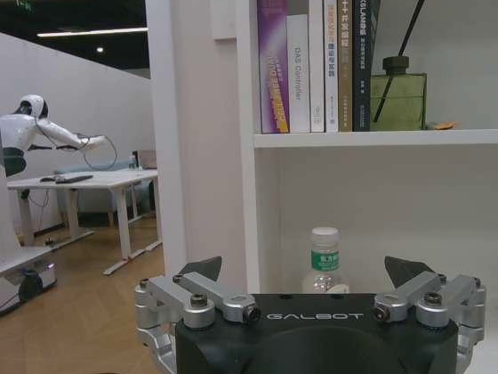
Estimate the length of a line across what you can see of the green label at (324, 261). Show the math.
True size: about 3.9 cm
Edge pixels: (311, 261), (338, 261)
Apparent size = 338 - 311 = 27 px
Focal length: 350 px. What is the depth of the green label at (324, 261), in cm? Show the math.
Distance = focal length * true size / apparent size = 350 * 3.9 / 27 = 50.6 cm
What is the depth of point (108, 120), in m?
4.847
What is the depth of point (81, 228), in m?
4.090
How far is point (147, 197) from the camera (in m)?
4.664
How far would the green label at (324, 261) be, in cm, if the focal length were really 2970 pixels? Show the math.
Distance = focal length * true size / apparent size = 2970 * 3.9 / 27 = 429.0 cm
